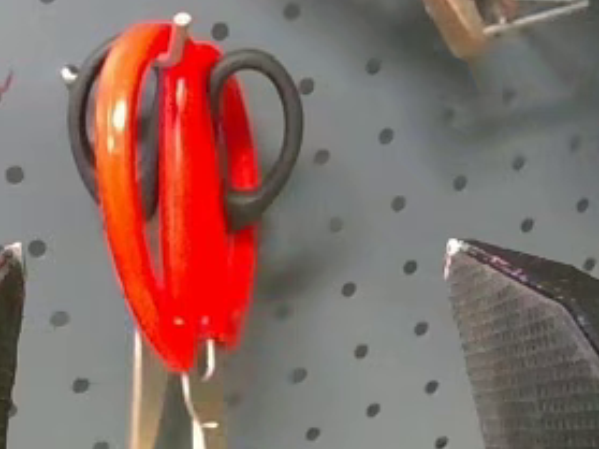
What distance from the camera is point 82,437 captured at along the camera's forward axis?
0.275 meters

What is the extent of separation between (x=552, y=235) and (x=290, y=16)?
0.440 ft

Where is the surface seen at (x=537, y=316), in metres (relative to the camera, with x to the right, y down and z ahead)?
(0.023, 0.009, 0.090)

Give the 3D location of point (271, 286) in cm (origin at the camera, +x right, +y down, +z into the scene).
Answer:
(-1.1, 2.1, 29.0)

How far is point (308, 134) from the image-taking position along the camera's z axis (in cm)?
28.0

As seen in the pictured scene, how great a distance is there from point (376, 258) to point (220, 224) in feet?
0.330

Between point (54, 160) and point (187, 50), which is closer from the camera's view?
point (187, 50)

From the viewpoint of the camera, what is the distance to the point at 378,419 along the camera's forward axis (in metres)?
0.322

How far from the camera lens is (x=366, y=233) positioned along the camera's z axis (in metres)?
0.299

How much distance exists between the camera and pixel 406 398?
0.324 metres

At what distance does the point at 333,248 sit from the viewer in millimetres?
296

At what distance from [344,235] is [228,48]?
77 millimetres

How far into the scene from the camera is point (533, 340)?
0.297ft

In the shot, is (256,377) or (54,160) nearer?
(54,160)

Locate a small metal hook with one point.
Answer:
(539, 11)

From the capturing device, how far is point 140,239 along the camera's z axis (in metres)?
0.184

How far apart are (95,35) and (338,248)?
0.110 m
